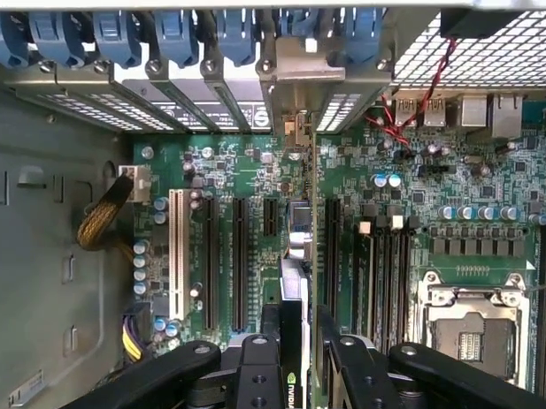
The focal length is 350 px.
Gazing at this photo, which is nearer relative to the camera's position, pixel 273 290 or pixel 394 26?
pixel 394 26

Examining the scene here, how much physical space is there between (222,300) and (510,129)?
20.6 cm

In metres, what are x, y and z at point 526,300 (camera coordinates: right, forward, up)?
(0.168, 0.230, -0.064)

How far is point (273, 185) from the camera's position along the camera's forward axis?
23.4 cm

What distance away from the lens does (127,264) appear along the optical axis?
24.2 cm

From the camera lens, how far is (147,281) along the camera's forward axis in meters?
0.236

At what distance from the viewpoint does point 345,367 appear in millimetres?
94

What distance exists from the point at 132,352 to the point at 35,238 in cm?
9.1

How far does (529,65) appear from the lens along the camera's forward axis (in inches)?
6.32

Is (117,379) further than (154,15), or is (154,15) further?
(154,15)

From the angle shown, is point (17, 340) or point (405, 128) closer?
point (17, 340)

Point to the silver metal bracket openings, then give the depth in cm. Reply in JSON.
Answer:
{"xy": [293, 76], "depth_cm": 12.6}

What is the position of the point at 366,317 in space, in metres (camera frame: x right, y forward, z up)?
(0.063, 0.234, -0.076)

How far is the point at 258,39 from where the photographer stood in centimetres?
11.9

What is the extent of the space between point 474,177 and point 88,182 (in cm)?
24.1

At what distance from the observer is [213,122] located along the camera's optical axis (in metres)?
0.204

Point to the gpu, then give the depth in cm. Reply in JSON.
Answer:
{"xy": [293, 284], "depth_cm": 15.1}

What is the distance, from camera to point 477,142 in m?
0.223

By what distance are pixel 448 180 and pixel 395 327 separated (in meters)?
0.104
